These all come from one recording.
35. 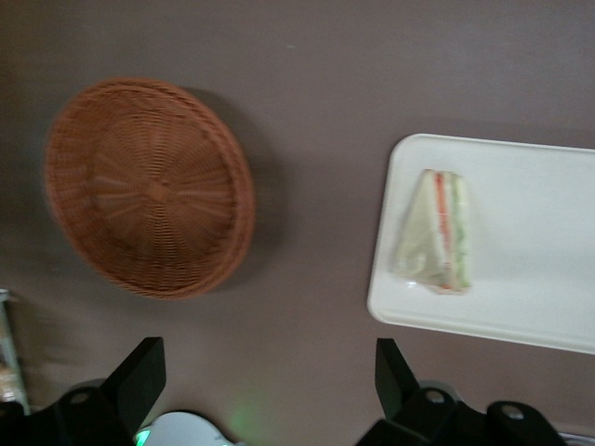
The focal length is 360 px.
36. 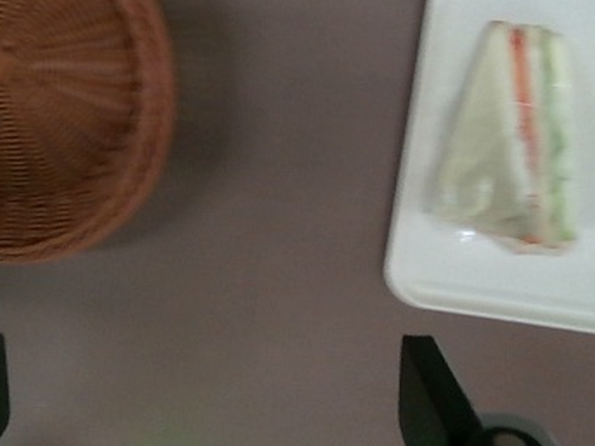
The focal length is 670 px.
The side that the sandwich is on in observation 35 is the right.
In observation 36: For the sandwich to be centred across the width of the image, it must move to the left.
